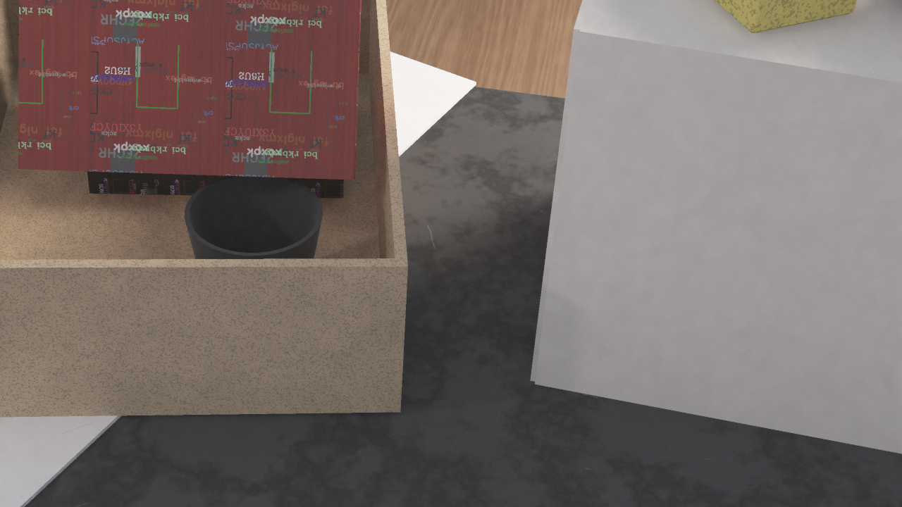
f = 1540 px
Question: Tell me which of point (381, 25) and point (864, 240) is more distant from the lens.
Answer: point (381, 25)

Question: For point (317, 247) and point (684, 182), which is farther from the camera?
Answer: point (317, 247)

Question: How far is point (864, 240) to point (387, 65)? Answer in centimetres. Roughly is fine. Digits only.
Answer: 36

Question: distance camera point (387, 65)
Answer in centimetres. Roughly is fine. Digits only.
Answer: 107

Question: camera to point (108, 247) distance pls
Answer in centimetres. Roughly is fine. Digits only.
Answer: 108

